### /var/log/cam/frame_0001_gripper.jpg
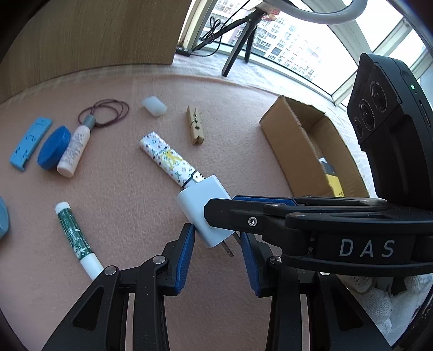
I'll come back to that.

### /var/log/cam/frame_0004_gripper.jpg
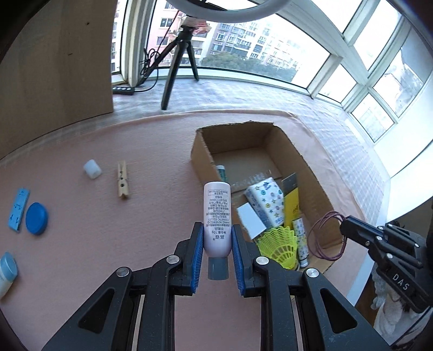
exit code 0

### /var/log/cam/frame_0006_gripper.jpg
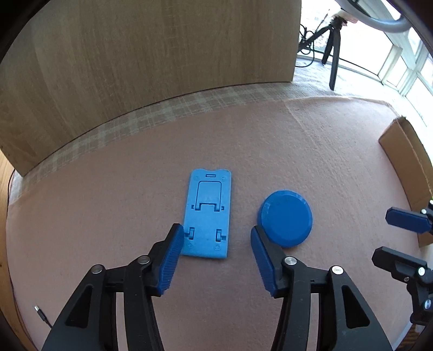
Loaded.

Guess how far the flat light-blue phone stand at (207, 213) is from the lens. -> Approx. 12.7 cm
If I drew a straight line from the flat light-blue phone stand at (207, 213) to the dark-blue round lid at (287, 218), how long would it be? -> Approx. 6.2 cm
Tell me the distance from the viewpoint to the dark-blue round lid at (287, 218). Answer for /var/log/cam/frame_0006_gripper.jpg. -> Approx. 12.0 cm
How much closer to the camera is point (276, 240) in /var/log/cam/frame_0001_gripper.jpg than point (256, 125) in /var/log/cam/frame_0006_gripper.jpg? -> 10.4 cm
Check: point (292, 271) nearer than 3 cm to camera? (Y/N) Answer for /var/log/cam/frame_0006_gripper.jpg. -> N
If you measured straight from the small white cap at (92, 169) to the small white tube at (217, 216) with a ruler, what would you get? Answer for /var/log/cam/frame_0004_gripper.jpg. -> Approx. 19.3 cm
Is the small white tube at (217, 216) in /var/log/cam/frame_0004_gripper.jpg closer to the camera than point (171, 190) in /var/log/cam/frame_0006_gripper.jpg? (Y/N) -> Y
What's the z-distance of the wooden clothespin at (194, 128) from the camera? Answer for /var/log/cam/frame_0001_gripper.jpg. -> Approx. 18.0 cm
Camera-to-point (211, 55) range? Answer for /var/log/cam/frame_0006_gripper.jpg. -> Approx. 15.8 cm
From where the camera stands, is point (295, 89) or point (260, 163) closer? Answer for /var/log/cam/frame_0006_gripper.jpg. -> Point (260, 163)
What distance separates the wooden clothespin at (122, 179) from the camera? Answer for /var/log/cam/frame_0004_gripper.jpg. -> Approx. 19.5 cm
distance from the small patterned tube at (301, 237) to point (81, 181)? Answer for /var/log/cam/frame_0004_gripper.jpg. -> Approx. 33.2 cm
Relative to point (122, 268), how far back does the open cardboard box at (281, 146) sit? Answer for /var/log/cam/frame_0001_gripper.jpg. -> Approx. 12.0 cm
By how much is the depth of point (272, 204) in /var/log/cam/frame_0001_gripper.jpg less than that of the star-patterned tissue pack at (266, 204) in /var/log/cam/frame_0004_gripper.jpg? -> 15.1 cm
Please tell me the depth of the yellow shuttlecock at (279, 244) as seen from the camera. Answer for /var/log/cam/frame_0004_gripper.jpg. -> Approx. 19.6 cm
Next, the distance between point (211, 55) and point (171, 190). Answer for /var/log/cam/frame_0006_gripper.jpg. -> Approx. 16.5 cm
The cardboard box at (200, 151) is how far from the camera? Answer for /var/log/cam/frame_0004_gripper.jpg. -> Approx. 21.9 cm
